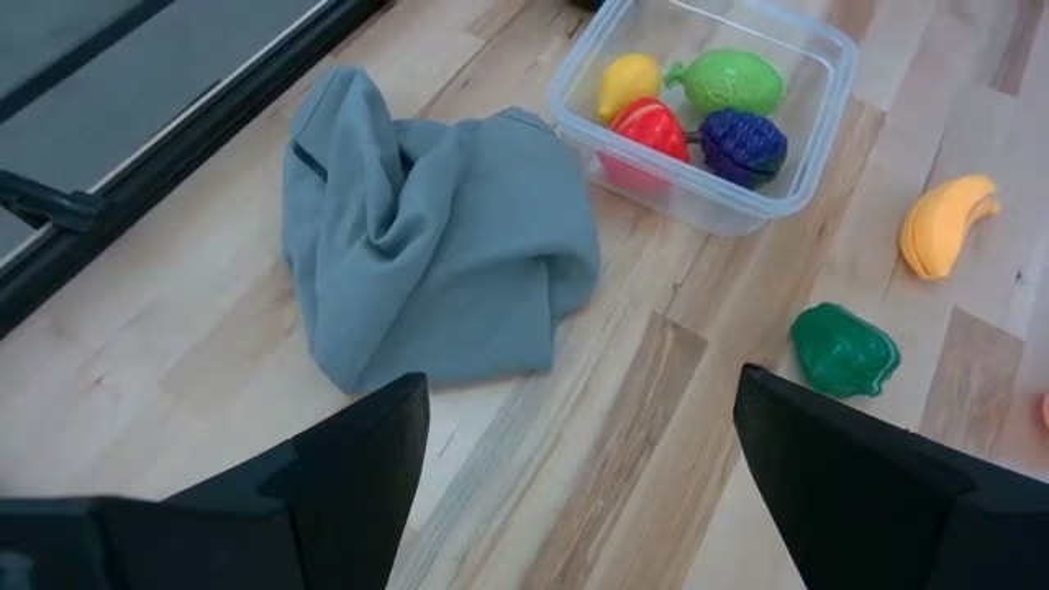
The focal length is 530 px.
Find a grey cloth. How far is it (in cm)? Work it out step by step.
Location: (443, 228)
Edges: (284, 237), (589, 206)
Span in the image = sqrt((589 - 284)**2 + (237 - 206)**2) = 307 px
Actual span ~ 18.5 cm
Distance from the camera = focal length * actual span / span in the image = 530 * 18.5 / 307 = 31.9 cm
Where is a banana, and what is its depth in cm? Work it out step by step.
Location: (959, 202)
Edges: (920, 200), (966, 236)
Span in the image = sqrt((966 - 920)**2 + (236 - 200)**2) = 58 px
Actual span ~ 3.7 cm
Distance from the camera = focal length * actual span / span in the image = 530 * 3.7 / 58 = 33.8 cm
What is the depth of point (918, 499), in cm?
6.1
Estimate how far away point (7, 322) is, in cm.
30.9
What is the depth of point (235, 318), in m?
0.323
